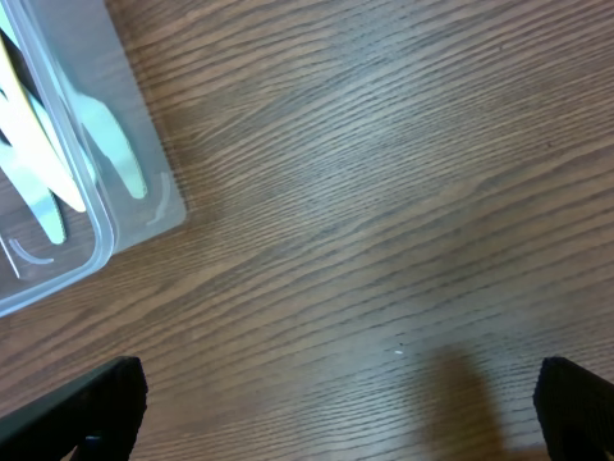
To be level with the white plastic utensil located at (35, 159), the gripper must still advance 216 mm.
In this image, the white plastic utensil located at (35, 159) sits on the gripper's left.
